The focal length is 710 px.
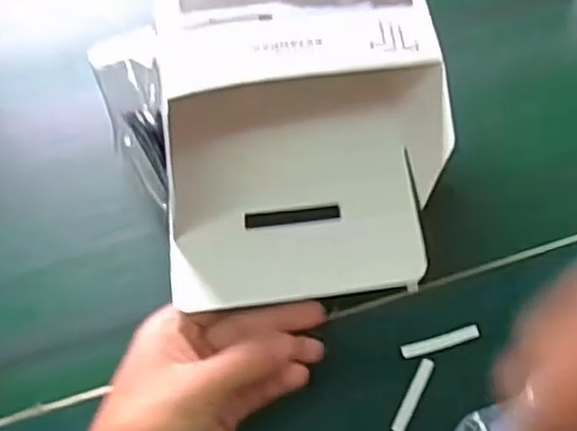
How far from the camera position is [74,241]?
0.50m

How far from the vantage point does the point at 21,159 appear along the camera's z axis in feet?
1.75

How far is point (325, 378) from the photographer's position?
1.273ft

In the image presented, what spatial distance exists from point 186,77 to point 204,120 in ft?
0.12

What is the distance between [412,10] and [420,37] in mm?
18

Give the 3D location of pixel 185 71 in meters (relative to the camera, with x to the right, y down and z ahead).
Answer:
(-0.046, -0.065, 0.349)

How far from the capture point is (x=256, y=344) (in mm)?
348

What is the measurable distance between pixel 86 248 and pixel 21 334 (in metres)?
0.07

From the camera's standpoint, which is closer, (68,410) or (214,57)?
(214,57)

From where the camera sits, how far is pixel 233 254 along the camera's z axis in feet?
1.23

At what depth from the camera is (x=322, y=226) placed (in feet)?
1.26

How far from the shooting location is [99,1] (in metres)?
0.58

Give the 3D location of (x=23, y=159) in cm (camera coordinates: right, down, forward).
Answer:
(-18.3, -3.7, 53.3)

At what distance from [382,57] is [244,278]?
129 mm

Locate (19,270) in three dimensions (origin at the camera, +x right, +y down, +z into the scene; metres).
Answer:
(-0.173, 0.038, 0.484)

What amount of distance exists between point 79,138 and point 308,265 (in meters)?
0.25

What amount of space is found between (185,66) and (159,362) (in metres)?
0.14

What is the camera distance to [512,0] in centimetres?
59.6

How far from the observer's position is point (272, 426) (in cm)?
37.8
